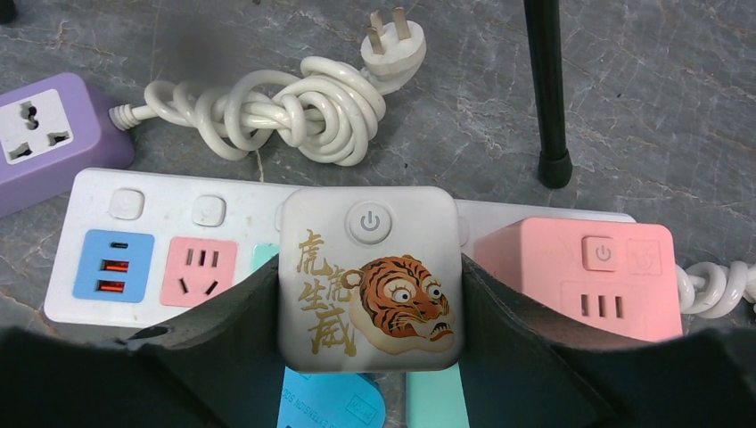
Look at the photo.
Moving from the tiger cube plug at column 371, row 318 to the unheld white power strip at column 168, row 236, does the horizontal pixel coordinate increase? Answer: no
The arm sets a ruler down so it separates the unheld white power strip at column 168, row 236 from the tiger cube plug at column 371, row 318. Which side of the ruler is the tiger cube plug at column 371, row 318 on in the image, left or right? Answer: right
